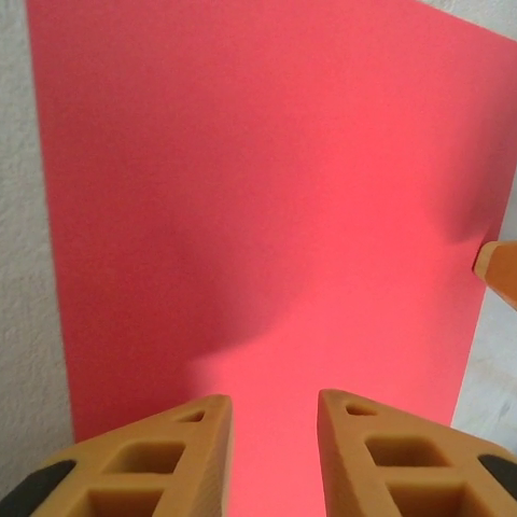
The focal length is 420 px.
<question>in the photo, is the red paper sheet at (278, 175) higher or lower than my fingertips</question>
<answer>In the photo, the red paper sheet at (278, 175) appears higher than the fingertips.</answer>
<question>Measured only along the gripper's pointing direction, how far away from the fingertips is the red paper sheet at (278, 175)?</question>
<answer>Around 2.6 cm forward.</answer>
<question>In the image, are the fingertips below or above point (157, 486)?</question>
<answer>The fingertips appear above point (157, 486) in the image.</answer>
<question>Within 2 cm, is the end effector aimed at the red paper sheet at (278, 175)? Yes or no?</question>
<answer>no</answer>
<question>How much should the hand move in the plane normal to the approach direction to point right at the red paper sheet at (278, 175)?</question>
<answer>The gripper should go 0.1 cm right and 4.6 cm up.</answer>
